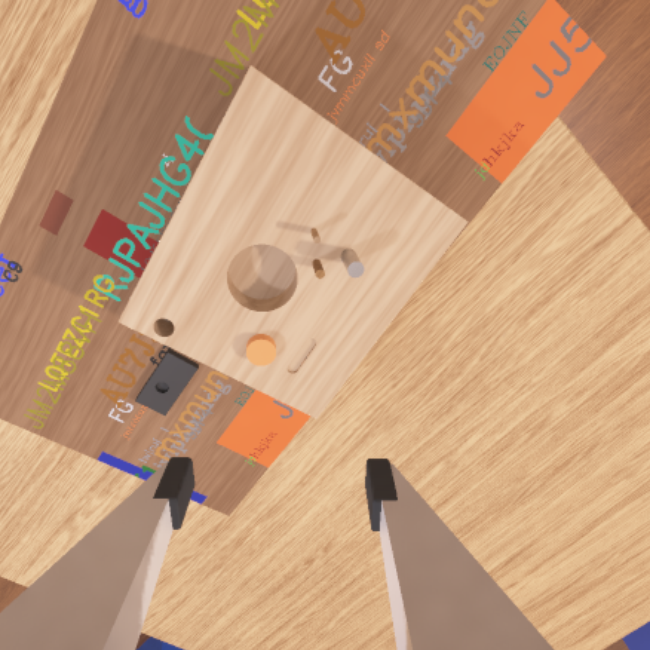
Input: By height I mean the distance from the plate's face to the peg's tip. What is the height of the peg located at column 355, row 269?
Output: 3.2cm
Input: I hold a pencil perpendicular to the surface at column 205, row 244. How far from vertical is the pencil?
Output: 0°
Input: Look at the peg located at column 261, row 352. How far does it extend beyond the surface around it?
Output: 1.0cm
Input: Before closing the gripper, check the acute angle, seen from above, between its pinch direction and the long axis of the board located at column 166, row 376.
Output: 54°
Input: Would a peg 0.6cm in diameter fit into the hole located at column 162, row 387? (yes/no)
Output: yes
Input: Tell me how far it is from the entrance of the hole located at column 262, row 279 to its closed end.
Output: 2.6cm
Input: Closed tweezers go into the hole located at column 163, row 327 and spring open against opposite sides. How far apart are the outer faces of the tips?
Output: 1.6cm
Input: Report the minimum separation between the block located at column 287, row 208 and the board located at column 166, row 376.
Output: 4.4cm
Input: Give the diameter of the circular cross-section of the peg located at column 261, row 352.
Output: 2.4cm
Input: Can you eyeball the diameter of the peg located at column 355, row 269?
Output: 1.2cm
